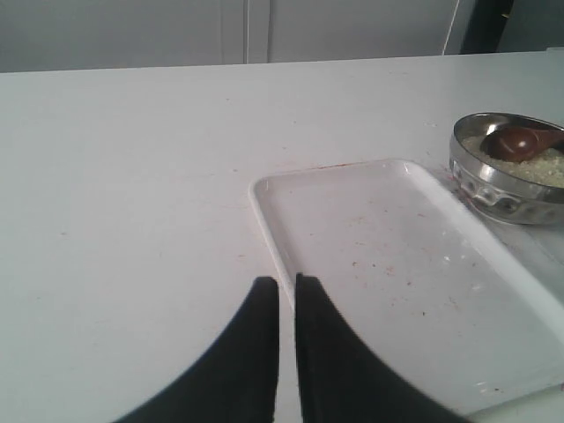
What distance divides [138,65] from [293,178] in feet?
1.71

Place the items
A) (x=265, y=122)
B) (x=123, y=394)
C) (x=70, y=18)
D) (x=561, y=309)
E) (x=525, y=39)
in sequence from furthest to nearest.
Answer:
(x=525, y=39) → (x=70, y=18) → (x=265, y=122) → (x=561, y=309) → (x=123, y=394)

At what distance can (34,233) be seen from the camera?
40.7 centimetres

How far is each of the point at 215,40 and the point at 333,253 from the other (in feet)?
1.98

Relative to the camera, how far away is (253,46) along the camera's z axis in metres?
0.88

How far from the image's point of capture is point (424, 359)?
0.33m

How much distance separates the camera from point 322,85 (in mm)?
710

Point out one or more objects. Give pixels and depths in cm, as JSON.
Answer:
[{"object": "rice", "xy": [548, 166], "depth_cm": 48.5}, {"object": "tray", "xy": [397, 264], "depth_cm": 40.2}, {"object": "bowl", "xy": [498, 194], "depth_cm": 43.1}]

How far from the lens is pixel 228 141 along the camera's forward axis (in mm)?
556

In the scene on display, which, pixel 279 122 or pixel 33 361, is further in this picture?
pixel 279 122

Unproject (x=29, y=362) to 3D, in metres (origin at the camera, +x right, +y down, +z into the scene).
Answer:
(-0.177, 0.120, 0.309)

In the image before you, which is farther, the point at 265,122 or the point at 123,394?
the point at 265,122

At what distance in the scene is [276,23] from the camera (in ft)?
2.87

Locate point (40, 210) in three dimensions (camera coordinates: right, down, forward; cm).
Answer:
(-23.7, 1.8, 43.3)

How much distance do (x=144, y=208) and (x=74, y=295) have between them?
0.12m

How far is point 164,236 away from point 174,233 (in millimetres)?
10

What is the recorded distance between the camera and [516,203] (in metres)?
0.43

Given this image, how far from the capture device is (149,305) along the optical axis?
1.152 feet
